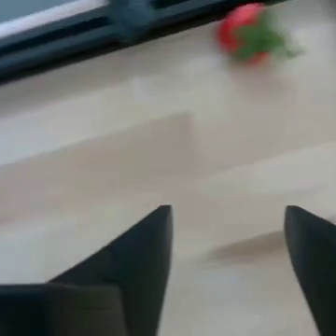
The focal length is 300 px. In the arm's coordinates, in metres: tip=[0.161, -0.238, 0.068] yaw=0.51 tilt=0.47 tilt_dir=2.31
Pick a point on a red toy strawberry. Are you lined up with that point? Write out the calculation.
Red toy strawberry: at (245, 35)
Where the gripper would land: (240, 210)
Offset right in the picture: about 0.004 m
Offset up in the picture: about 0.096 m
Picture right, in the arm's axes = (cos(yaw), sin(yaw)) = (cos(0.51), sin(0.51)) = (0.873, 0.488)
Picture up, in the arm's axes = (-sin(yaw), cos(yaw)) = (-0.488, 0.873)
Move = offset right * picture right + offset up * picture up = 0.004 * (0.873, 0.488) + 0.096 * (-0.488, 0.873) = (-0.043, 0.086) m
New position = tip + move = (0.161, -0.238) + (-0.043, 0.086) = (0.118, -0.152) m
Length of the move = sqrt((-0.043)^2 + 0.086^2) = 0.096 m
Lined up (within 0.02 m)? 0.096 >= 0.02, so no
